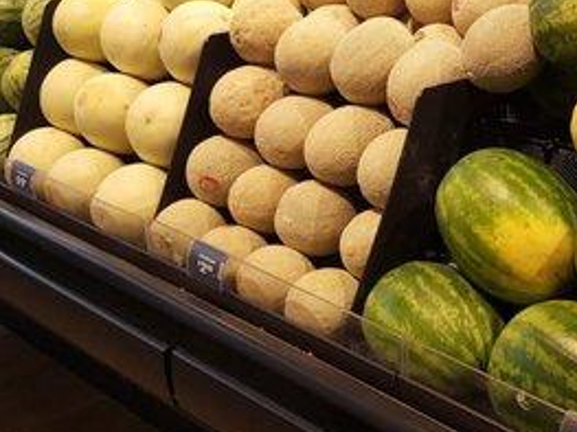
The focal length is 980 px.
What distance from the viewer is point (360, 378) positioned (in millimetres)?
1410

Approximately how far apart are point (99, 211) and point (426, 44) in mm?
763

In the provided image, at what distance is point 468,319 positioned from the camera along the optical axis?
1323mm

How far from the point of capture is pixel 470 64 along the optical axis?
4.74 feet

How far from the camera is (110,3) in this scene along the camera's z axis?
2.30 meters

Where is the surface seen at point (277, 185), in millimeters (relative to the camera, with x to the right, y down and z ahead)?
(-18, -56, 1800)

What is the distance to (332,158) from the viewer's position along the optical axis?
166 cm

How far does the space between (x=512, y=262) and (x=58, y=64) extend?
4.71 ft

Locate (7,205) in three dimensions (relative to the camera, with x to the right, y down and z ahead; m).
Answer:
(-0.60, -0.03, 2.21)

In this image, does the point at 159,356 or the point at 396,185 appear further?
the point at 159,356

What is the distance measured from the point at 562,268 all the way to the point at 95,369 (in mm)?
2040

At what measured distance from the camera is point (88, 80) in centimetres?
223

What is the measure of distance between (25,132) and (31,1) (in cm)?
41

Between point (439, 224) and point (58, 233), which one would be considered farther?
point (58, 233)

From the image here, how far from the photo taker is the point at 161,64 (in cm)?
218

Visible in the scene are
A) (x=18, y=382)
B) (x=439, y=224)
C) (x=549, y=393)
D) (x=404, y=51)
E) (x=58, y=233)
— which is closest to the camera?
(x=549, y=393)

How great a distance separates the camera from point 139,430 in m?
2.82

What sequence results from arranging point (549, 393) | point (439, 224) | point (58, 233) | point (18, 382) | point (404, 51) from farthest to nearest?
1. point (18, 382)
2. point (58, 233)
3. point (404, 51)
4. point (439, 224)
5. point (549, 393)

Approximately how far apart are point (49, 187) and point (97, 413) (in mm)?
993

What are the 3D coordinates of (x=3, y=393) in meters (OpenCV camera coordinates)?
(-0.83, 0.52, 3.02)

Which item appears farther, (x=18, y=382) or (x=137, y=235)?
(x=18, y=382)

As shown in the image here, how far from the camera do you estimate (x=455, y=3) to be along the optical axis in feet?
5.45

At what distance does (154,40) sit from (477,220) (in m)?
1.06
